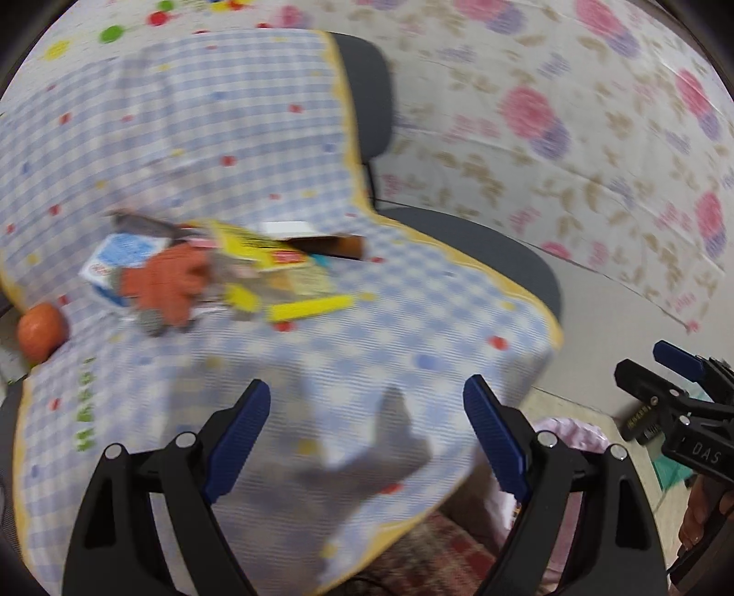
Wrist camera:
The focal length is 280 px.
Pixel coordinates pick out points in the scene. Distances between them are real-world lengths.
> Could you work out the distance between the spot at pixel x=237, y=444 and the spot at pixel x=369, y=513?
12.3 cm
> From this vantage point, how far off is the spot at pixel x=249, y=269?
21.2 cm
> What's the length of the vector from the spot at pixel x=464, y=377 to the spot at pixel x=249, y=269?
18.4 cm
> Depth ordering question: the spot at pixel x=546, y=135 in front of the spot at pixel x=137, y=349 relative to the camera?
no
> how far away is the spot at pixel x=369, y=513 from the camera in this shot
15.1 cm
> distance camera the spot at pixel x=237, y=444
7.9 cm
